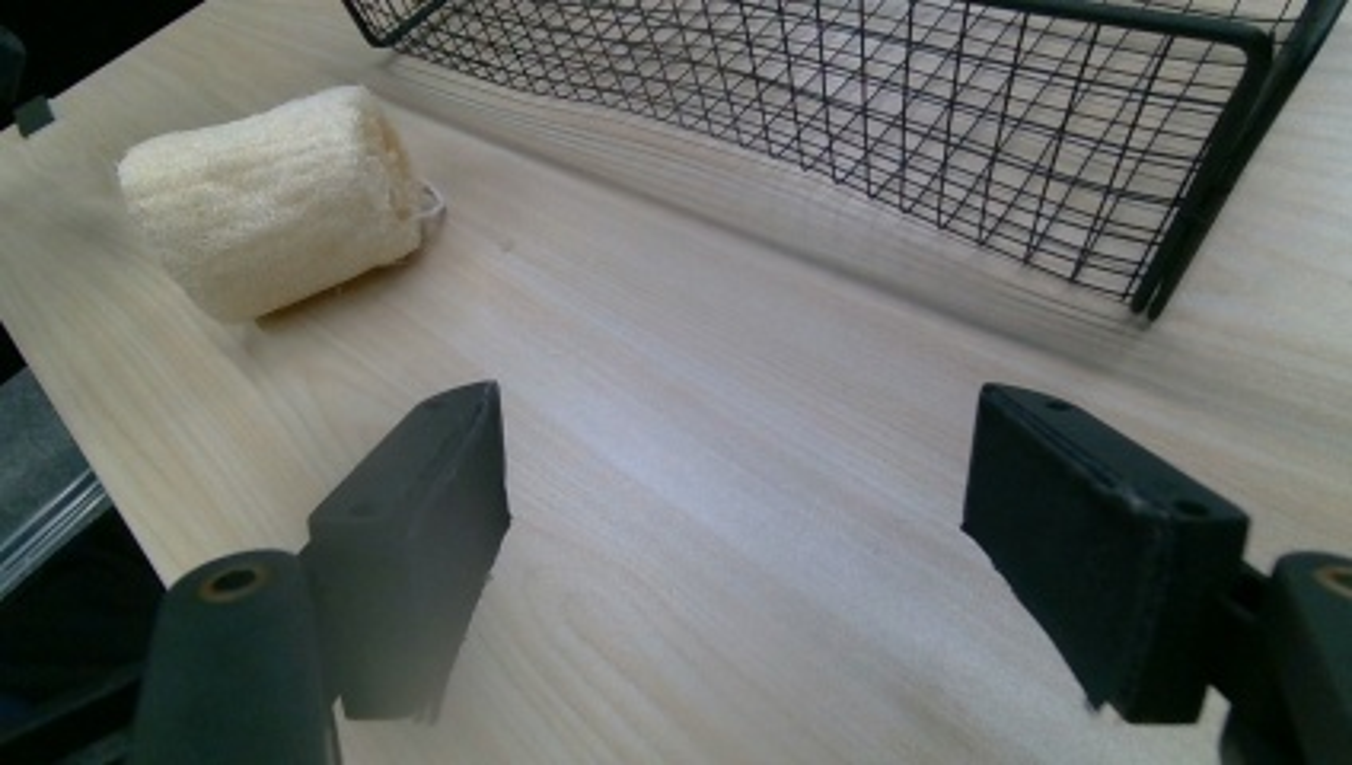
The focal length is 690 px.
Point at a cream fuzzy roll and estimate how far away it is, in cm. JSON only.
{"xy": [275, 196], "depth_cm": 22.1}
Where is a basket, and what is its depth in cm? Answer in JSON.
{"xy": [974, 151], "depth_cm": 22.4}
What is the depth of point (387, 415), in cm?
21.9
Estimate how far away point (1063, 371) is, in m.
0.17
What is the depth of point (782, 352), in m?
0.20
